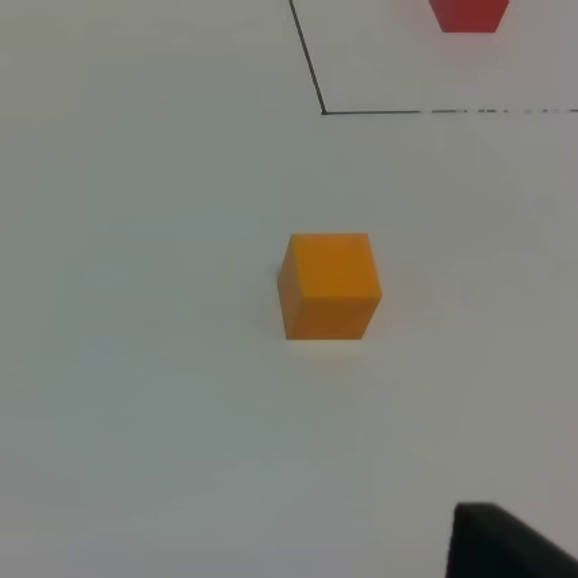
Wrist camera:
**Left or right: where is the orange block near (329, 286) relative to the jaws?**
Right

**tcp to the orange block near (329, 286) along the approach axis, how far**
10.5 inches

